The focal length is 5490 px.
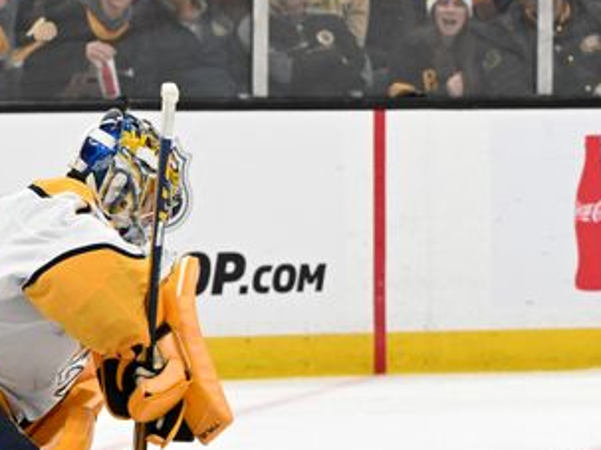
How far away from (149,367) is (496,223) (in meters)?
8.66

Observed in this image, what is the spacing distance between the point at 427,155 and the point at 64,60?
1312 millimetres

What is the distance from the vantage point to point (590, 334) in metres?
16.7

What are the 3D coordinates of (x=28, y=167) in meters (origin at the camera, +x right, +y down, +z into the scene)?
(-0.77, -0.16, 15.58)

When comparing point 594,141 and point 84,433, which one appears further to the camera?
point 594,141

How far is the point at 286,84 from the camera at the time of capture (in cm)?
1740

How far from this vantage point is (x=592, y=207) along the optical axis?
16637mm

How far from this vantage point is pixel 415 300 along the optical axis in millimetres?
16419

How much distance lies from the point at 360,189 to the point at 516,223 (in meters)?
0.55

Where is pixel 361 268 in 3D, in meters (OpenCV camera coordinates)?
(0.18, 0.13, 16.33)

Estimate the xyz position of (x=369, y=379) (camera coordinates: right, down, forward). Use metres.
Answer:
(0.20, 0.45, 16.11)

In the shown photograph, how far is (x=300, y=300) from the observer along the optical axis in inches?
636

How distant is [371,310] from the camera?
1633 centimetres

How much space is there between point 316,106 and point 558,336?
1101mm

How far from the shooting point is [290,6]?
17.4 m

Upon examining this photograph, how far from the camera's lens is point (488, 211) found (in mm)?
16522

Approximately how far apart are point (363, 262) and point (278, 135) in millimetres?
491

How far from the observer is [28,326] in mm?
8087

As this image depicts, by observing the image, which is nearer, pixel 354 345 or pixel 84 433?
pixel 84 433

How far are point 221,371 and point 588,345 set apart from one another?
1285mm

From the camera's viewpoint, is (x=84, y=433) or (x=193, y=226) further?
(x=193, y=226)
